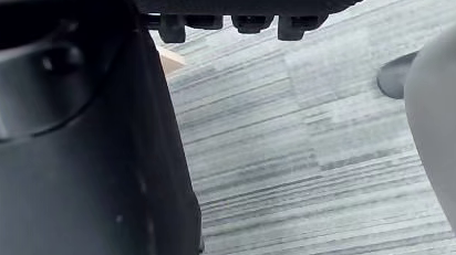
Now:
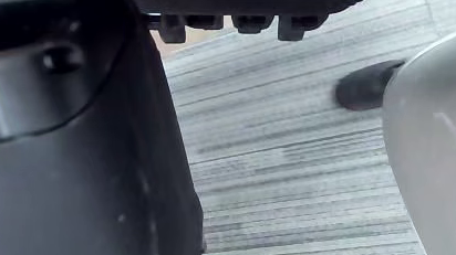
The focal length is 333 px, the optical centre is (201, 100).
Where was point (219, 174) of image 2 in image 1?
hidden
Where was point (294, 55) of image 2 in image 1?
[185, 126]
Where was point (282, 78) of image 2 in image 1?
hidden
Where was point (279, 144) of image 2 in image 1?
hidden
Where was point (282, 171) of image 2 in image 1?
hidden
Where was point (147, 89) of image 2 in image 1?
on the gripper
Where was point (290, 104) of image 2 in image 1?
hidden
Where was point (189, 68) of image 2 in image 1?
hidden
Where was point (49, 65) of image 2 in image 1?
on the gripper
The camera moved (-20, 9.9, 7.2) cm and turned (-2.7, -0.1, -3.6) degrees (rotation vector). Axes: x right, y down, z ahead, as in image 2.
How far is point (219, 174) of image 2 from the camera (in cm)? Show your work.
Match in image 1: hidden, so can't triangulate
Depth by eye ≈ 63.1 cm
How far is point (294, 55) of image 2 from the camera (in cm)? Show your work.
Match in image 1: (185, 126)
Lens distortion: small
Corrected for the turn = (185, 126) rotated by (2.7, 0.1, 3.6) degrees = (185, 109)
Disparity in x = 185 − 294 = -109 px
Pixels from centre = 185 − 201 = -16 px
Depth = (focal length × move right − pixels from centre × move ahead) ÷ disparity = (333 × (-20) − (-16) × 7.2) ÷ (-109) = (-6660 − (-115.2)) ÷ (-109) = -6544.8 ÷ (-109) = 60.0 cm
